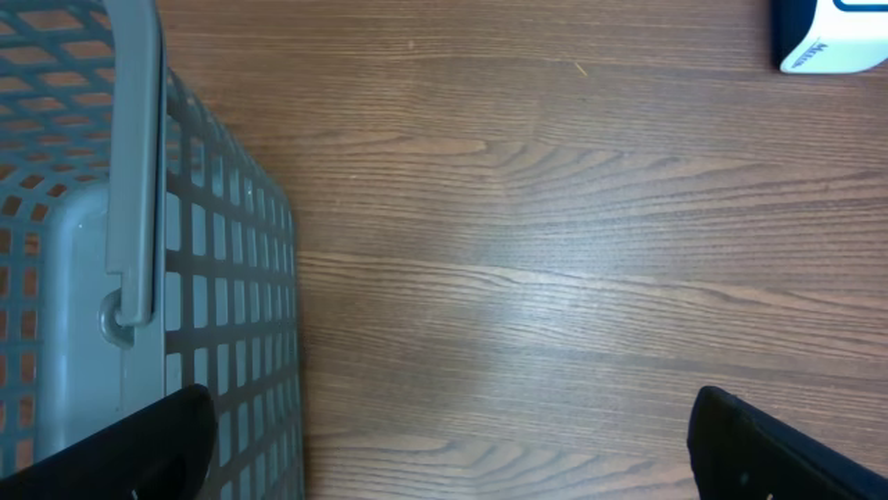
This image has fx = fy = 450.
How much more must the gripper move forward for its fingers to be level with the grey basket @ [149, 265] in centimeters?
Approximately 7.4 cm.
Should the TCP slide left or right to align with the grey basket?
Left.
